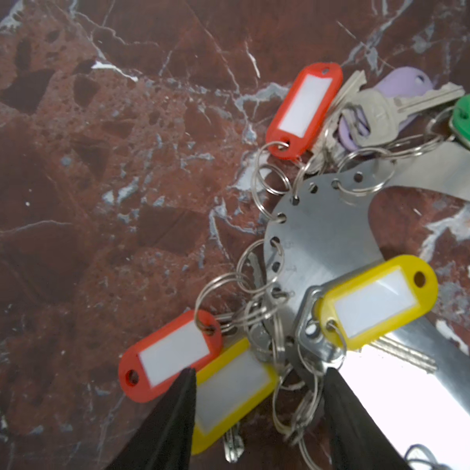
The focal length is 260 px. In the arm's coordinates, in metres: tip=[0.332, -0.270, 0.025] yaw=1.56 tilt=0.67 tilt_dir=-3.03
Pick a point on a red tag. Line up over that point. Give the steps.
Red tag: at (305, 108)
Going straight down, the gripper lands at: (258, 379)
Offset right in the picture ≈ 0.022 m
Offset up in the picture ≈ 0.106 m
Picture right, in the arm's axes = (cos(yaw), sin(yaw)) = (cos(1.56), sin(1.56)) = (0.011, 1.000)
Picture up, in the arm's axes = (-sin(yaw), cos(yaw)) = (-1.000, 0.011)
Move = offset right · picture right + offset up · picture up = 0.022 · (0.011, 1.000) + 0.106 · (-1.000, 0.011) = (-0.106, 0.023) m
New position = tip + move = (0.332, -0.270) + (-0.106, 0.023) = (0.226, -0.247) m
Distance to move = √((-0.106)² + 0.023²) = 0.108 m
Lined up to begin with (within 0.02 m)? 0.108 ≥ 0.02, so no
